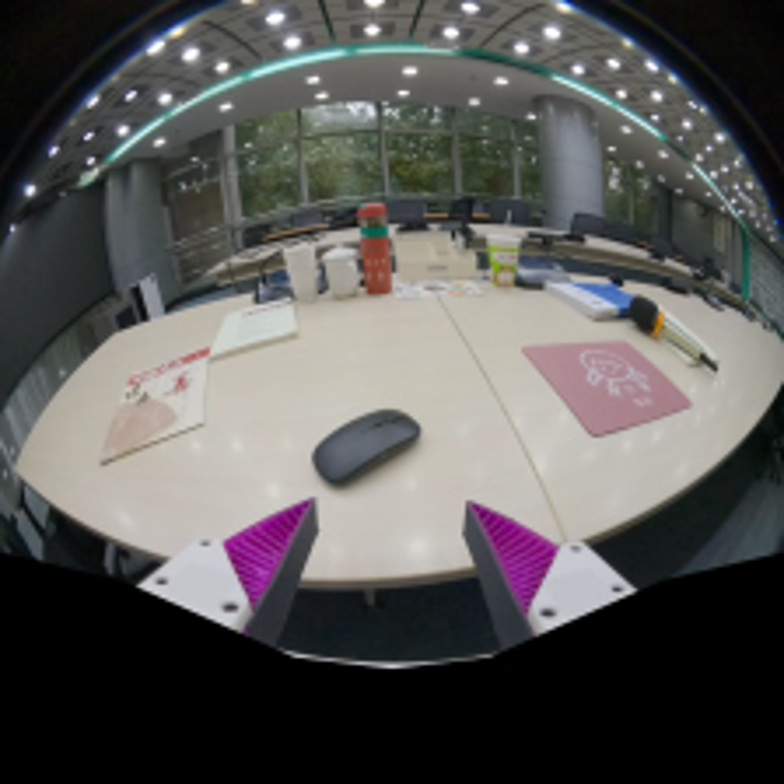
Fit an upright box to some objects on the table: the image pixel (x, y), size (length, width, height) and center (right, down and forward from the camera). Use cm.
- black computer mouse: [348, 453]; [10.3, 4.9, 2.5]; [-2.3, 5.4, 29.2] cm

